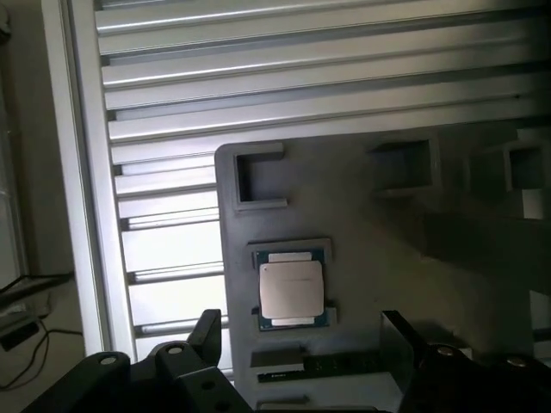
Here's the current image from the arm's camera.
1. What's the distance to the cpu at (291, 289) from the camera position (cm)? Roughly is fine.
22 centimeters
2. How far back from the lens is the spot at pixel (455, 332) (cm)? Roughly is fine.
24 centimeters
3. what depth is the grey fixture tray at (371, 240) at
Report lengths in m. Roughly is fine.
0.24 meters
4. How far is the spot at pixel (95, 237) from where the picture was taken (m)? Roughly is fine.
0.24 meters
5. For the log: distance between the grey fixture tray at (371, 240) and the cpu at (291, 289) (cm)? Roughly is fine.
7 centimeters
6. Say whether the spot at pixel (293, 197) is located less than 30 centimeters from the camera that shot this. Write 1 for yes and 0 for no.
1
